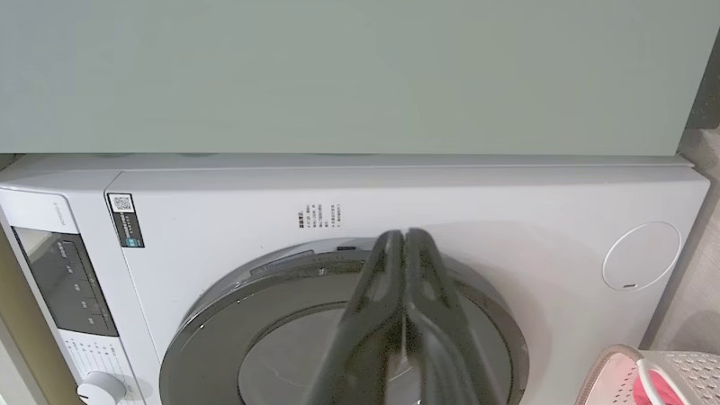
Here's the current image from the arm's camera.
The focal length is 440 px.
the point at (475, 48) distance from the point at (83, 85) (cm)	39
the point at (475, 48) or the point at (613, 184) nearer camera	point at (475, 48)
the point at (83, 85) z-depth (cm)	45
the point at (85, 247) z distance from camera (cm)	53
